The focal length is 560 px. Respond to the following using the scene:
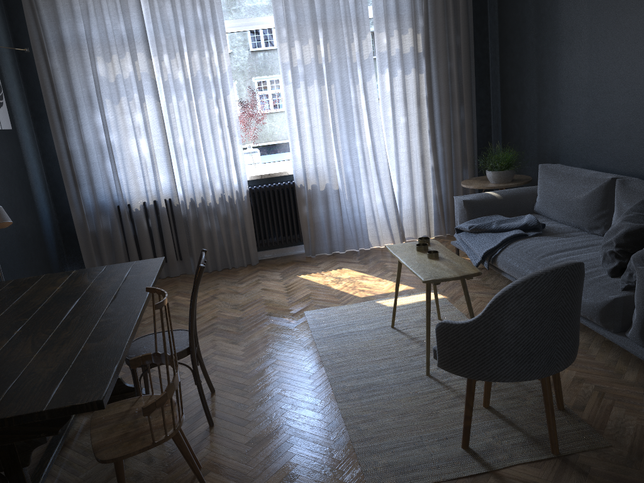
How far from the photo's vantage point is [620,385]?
266 centimetres

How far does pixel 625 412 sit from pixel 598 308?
1.67 feet

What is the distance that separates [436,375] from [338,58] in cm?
320

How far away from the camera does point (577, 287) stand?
6.77 feet

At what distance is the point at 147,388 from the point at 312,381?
87 cm

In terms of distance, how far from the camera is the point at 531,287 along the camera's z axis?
6.50 feet

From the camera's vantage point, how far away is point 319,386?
2981 millimetres

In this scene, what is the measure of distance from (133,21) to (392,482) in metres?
4.26

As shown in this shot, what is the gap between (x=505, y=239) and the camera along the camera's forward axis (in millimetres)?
3750

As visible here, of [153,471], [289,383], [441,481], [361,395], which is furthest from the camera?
[289,383]

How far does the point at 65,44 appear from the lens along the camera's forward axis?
4.70m

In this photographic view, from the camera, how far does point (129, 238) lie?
16.8ft

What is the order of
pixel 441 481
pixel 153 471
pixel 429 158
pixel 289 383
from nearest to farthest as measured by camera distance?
pixel 441 481, pixel 153 471, pixel 289 383, pixel 429 158

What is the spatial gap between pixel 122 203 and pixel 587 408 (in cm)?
408

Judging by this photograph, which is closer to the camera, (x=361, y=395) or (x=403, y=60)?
(x=361, y=395)

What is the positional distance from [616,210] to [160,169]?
12.1 ft

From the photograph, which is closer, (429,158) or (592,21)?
(592,21)

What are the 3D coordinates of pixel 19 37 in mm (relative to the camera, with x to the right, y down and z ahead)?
(-2580, -1815, 4751)

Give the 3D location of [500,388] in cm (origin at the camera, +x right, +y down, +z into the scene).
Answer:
(88, 68, 274)

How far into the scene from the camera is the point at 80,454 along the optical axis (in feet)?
8.60

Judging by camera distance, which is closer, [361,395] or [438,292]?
[361,395]

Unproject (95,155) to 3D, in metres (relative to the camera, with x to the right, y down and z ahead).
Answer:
(-2.01, -0.84, 4.94)

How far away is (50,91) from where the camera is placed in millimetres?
4733
